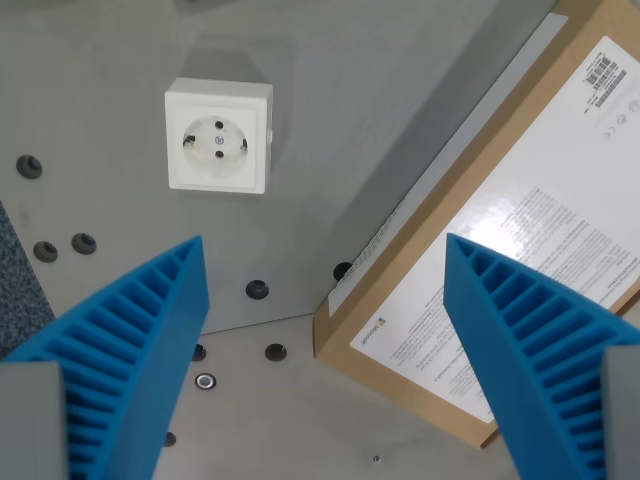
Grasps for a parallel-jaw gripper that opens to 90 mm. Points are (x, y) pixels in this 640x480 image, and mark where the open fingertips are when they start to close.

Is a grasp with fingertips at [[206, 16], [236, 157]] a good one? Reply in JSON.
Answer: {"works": false, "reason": "finger_hits_object"}

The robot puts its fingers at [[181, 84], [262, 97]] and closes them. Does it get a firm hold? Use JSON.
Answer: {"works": false, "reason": "too_narrow"}

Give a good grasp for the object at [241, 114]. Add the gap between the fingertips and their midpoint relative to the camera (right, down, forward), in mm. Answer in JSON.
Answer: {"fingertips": [[157, 129], [285, 138]], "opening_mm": 84, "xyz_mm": [-67, -75, 401]}

